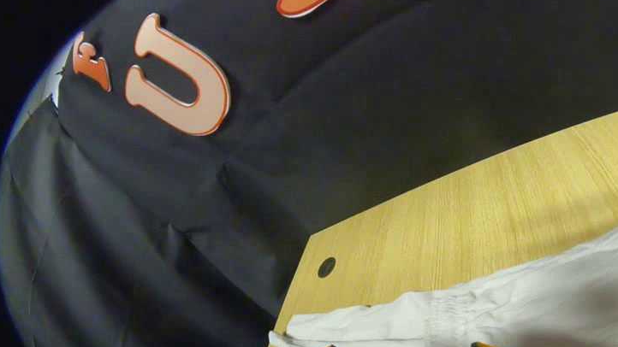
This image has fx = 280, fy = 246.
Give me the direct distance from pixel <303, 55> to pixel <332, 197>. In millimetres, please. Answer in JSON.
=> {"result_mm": 287}
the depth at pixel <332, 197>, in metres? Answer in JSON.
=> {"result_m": 0.498}
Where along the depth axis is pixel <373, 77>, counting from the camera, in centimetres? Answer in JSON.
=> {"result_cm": 31.4}
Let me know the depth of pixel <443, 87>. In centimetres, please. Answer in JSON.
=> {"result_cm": 29.9}
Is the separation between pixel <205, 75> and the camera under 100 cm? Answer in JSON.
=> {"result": true}
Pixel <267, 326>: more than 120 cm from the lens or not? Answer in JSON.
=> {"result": false}
